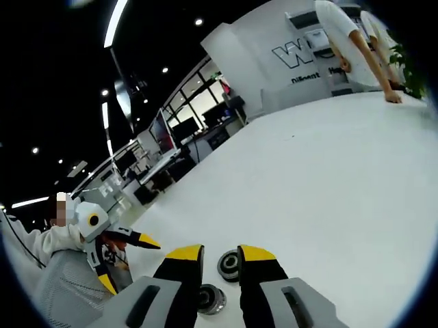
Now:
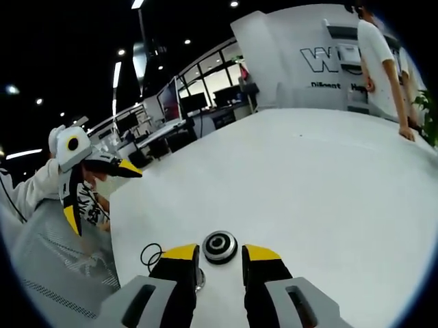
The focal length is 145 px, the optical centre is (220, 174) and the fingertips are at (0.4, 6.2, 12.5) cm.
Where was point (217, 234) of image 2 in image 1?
[229, 253]
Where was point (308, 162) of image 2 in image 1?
[304, 161]
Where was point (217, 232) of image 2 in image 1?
[230, 252]
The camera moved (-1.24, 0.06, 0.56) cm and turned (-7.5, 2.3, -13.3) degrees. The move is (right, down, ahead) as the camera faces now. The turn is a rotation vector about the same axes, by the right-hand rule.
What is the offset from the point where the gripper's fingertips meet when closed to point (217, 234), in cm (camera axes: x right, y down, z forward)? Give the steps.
Same point in image 1: (229, 253)
Lens distortion: too large to triangulate
Depth ≈ 17.3 cm
Right of the camera ≈ -0.5 cm
Down from the camera ≈ 7.5 cm
From the fingertips = (right, down, depth) − fingertips = (-0.5, 7.5, 17.3) − (0.4, 6.2, 12.5) = (-0.9, 1.3, 4.8) cm
Between the fingers? no
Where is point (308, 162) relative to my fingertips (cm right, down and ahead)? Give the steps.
Same point in image 1: (304, 161)
Lens distortion: too large to triangulate
Depth ≈ 27.6 cm
Right of the camera ≈ 19.1 cm
Down from the camera ≈ -2.6 cm
From the fingertips = (right, down, depth) − fingertips = (19.1, -2.6, 27.6) − (0.4, 6.2, 12.5) = (18.7, -8.8, 15.1) cm
Between the fingers? no
